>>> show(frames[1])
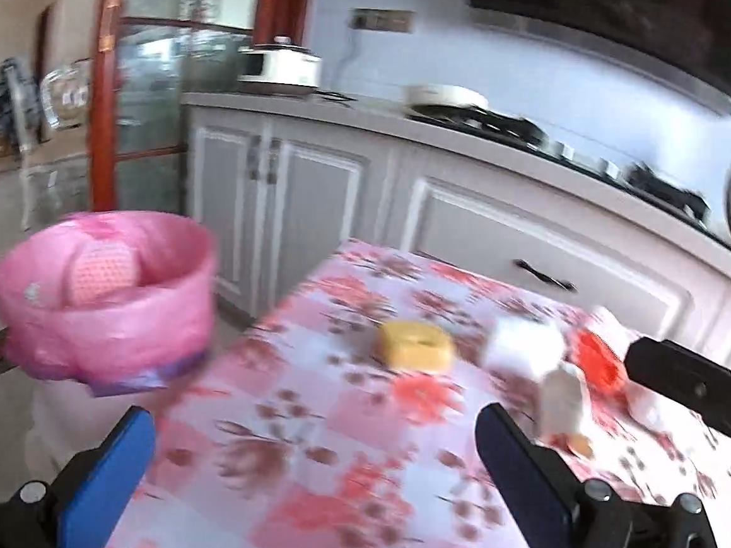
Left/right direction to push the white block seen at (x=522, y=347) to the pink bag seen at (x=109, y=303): left.
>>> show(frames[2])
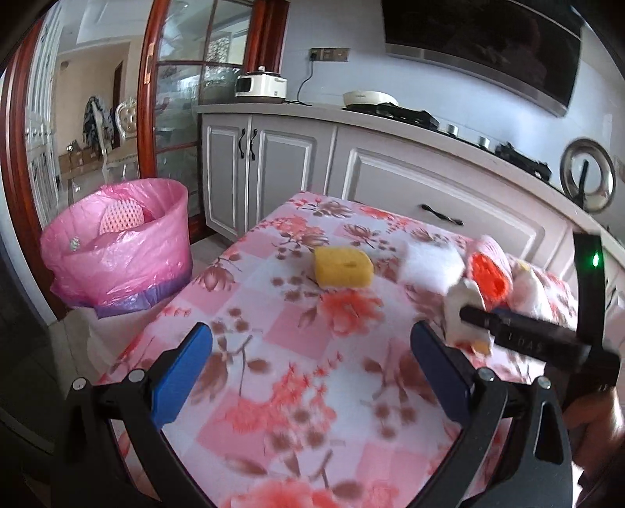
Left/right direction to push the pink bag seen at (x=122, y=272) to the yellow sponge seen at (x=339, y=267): right.
